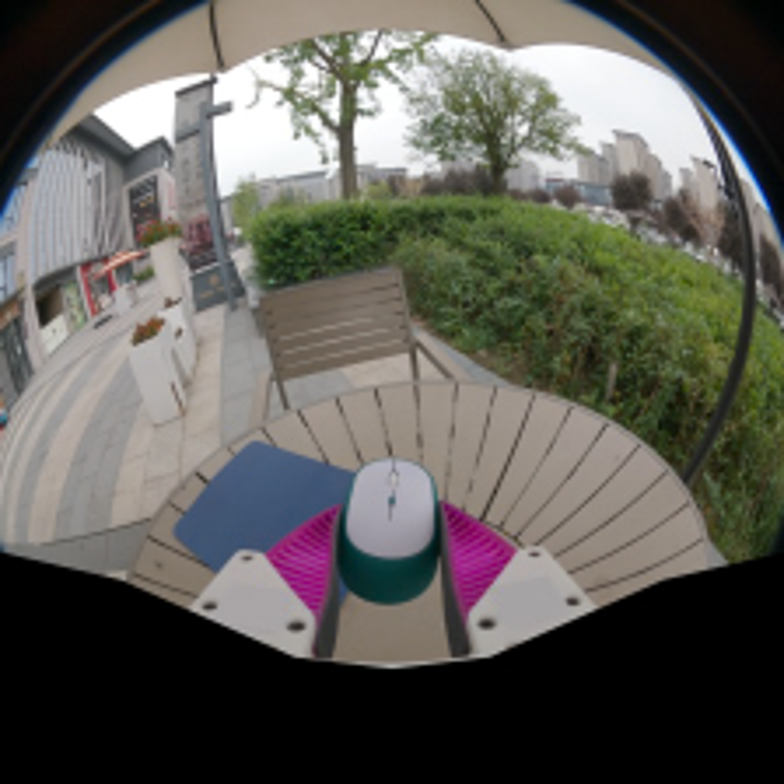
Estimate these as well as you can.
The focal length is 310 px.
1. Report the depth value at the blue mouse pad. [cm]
35.6 cm.
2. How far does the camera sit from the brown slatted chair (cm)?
93.2 cm.
